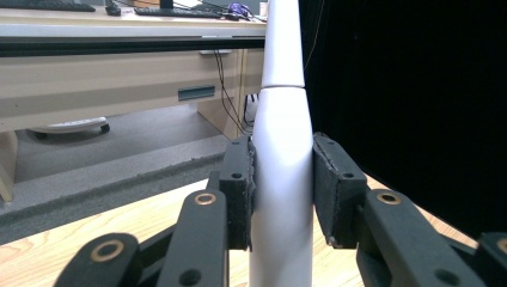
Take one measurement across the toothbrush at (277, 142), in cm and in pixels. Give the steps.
Actual size ≈ 2.3 cm
Edges: (252, 142), (312, 144)
Apparent size = √((312 − 252)² + (144 − 142)²) = 60 px
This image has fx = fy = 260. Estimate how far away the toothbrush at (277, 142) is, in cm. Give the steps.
Depth = focal length × actual size ÷ apparent size = 260 × 2.3 ÷ 60 = 10.0 cm
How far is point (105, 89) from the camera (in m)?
1.146
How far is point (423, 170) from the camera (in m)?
0.802
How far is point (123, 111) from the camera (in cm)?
124.4
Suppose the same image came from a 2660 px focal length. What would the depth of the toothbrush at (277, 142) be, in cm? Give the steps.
Depth = focal length × actual size ÷ apparent size = 2660 × 2.3 ÷ 60 = 102.0 cm
